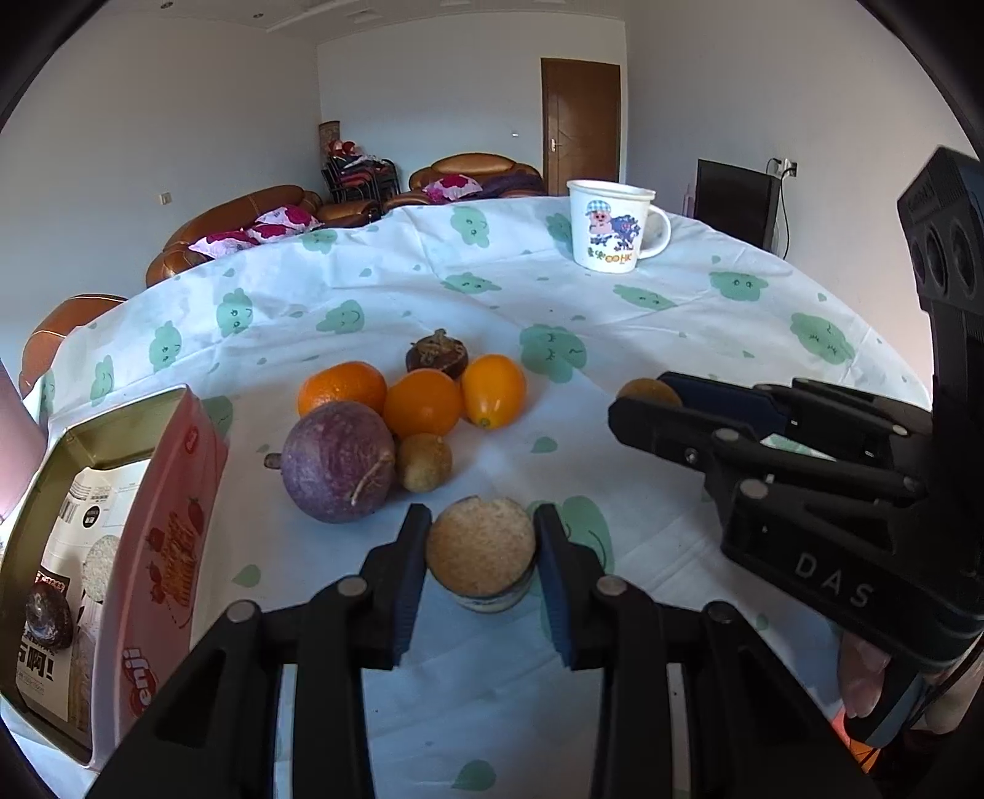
Seen from the camera, does reaching the small brown fruit at (423,463) from its right put the hand between the white cartoon mug and the small brown fruit at (423,463)?

yes

For a time-of-flight sensor at the lens, would the white cartoon mug or the halved fruit at (480,547) return its echo earlier? Answer the white cartoon mug or the halved fruit at (480,547).

the halved fruit

Swinging the camera to the left, is the open pink tin box at (166,523) lost from view later or earlier than the middle of the current shot?

later

Were the two exactly the same model, which would appear bigger in this gripper's view, the white cartoon mug or the yellow-orange oval fruit at (494,391)?

the yellow-orange oval fruit

If the white cartoon mug were shoved sideways into the small brown fruit at (423,463), which side of the white cartoon mug would take the hit, left or right, as the camera sees it?

left

